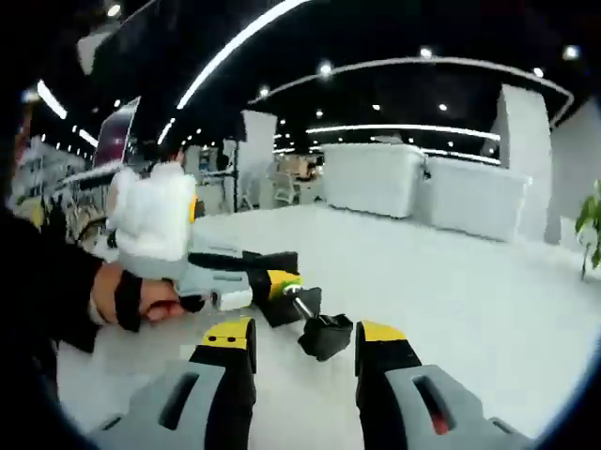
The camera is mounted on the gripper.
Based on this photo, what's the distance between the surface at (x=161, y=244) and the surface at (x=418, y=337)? approx. 0.228 m
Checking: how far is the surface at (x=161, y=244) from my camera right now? approx. 0.110 m
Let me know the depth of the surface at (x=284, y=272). approx. 0.197 m
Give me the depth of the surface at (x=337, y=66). approx. 2.400 m
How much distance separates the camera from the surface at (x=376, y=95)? approx. 3.360 m
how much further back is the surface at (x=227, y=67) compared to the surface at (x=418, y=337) approx. 2.381 m
